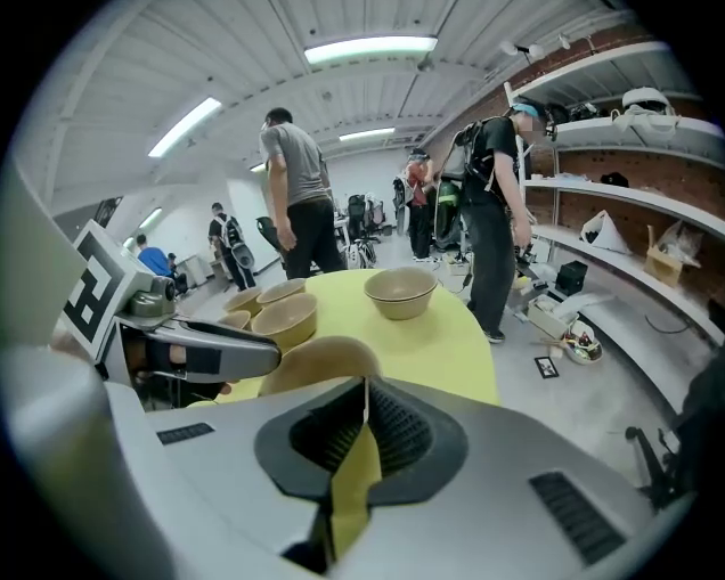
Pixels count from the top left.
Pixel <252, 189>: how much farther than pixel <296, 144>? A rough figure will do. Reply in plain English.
The range offset of pixel <252, 189> beyond pixel <296, 144> is 3.2 m.
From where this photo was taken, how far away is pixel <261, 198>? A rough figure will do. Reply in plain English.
Pixel <261, 198> lies at roughly 4.5 m from the camera.
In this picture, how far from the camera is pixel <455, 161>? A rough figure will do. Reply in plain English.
In camera coordinates, pixel <455, 161> has a depth of 0.8 m.
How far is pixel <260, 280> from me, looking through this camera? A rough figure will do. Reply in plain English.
Looking through the camera, pixel <260, 280> is about 3.5 m away.
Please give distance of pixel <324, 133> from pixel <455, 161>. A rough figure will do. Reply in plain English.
The actual distance between pixel <324, 133> and pixel <455, 161> is close to 4.2 m.
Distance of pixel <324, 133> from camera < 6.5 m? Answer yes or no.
Yes
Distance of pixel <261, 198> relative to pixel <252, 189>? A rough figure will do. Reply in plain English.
As the crow flies, pixel <252, 189> to pixel <261, 198> is 0.5 m.
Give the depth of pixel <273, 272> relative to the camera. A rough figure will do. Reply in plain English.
Pixel <273, 272> is at a depth of 3.9 m.
